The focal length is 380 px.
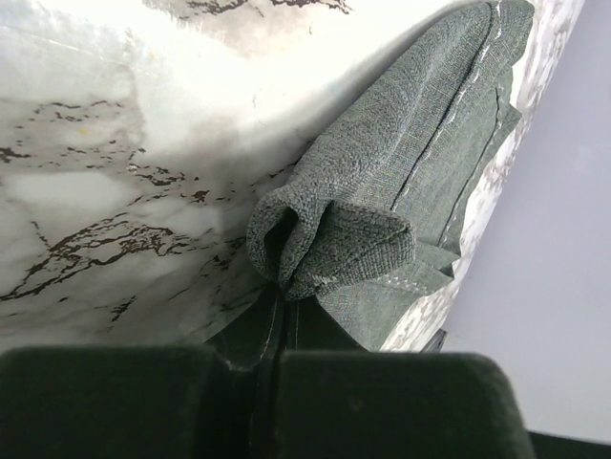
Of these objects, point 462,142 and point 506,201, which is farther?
point 506,201

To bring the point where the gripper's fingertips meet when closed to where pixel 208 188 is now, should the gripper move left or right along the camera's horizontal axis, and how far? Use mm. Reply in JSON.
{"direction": "left", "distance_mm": 21}

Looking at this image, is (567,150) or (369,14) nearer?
(369,14)

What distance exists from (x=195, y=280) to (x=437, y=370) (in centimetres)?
9.5

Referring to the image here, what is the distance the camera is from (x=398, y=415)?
0.098 ft

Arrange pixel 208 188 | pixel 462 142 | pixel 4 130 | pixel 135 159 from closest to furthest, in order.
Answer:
1. pixel 4 130
2. pixel 135 159
3. pixel 208 188
4. pixel 462 142

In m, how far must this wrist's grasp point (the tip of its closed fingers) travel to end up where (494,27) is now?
0.171

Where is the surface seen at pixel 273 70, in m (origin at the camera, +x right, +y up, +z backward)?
(-0.010, 0.046, -0.105)

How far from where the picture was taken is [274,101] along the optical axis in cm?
11.1

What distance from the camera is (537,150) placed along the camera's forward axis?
0.578 m

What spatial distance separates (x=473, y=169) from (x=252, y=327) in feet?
1.039

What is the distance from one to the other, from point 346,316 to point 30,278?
0.183 m

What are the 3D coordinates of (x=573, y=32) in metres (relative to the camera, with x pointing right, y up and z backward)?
(0.381, 0.289, -0.532)

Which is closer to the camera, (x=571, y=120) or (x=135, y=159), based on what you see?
(x=135, y=159)

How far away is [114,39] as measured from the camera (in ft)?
0.230

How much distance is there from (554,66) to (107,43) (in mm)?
615

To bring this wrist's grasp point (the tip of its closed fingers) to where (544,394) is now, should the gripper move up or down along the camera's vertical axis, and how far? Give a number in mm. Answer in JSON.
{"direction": "down", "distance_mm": 258}

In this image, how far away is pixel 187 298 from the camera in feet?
0.380

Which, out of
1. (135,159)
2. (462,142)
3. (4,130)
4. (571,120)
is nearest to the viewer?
(4,130)

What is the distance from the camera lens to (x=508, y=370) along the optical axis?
665 millimetres

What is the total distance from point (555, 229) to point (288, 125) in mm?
611

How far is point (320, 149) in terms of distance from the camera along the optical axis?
127 mm

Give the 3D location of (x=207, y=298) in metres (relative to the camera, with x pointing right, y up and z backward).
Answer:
(-0.033, -0.021, -0.124)

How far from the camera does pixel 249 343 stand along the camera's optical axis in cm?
7.9

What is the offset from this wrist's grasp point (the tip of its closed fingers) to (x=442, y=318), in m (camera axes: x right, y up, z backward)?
(0.244, -0.131, -0.508)

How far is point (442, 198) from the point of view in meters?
0.300

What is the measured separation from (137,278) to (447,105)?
0.182 meters
